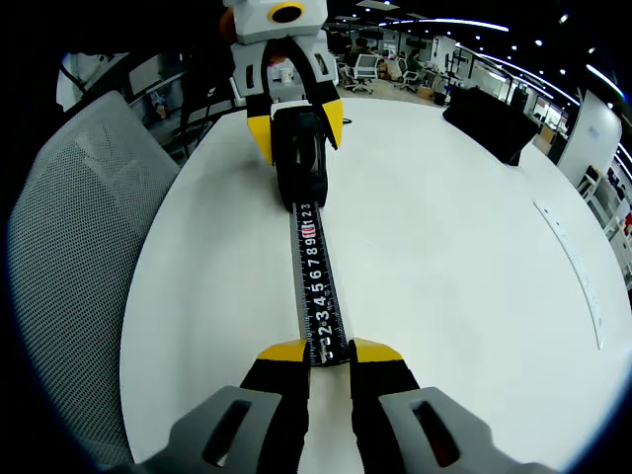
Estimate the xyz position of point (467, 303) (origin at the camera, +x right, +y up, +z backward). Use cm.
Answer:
(11.7, -5.0, -13.6)

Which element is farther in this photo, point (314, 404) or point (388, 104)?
point (388, 104)

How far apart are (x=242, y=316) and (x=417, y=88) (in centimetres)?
490.3

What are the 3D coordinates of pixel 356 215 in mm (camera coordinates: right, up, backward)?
(31, 24, -194)

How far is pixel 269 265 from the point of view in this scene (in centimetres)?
16.3

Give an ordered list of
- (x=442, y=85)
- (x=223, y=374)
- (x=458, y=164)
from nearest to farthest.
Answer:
(x=223, y=374), (x=458, y=164), (x=442, y=85)

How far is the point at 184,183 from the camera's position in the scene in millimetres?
244

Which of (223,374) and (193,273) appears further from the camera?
(193,273)

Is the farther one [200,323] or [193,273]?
[193,273]

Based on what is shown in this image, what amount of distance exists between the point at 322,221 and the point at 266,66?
162 mm

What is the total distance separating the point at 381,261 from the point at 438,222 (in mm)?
82

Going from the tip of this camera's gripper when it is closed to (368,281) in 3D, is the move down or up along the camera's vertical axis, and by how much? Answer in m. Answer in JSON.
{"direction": "up", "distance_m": 0.032}

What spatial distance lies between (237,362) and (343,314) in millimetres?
81

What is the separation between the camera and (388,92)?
126.65 inches

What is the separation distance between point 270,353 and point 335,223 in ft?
0.421

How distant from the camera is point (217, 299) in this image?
0.470 ft

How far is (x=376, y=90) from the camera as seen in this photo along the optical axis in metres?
3.269

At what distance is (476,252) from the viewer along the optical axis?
0.545ft

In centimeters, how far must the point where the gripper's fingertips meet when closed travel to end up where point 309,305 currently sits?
2.5

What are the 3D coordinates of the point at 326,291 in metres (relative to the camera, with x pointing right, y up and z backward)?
(0.002, -0.033, -0.135)

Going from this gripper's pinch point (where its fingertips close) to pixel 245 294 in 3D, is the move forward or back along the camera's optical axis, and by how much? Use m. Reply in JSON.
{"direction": "forward", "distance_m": 0.021}

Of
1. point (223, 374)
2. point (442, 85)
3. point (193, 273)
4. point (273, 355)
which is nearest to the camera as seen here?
point (273, 355)

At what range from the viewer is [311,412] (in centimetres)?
9.7

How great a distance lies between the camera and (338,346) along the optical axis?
113mm

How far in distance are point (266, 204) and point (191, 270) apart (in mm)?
98

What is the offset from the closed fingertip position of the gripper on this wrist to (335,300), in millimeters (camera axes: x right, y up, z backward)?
(3, 24, -6)

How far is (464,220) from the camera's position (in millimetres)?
191
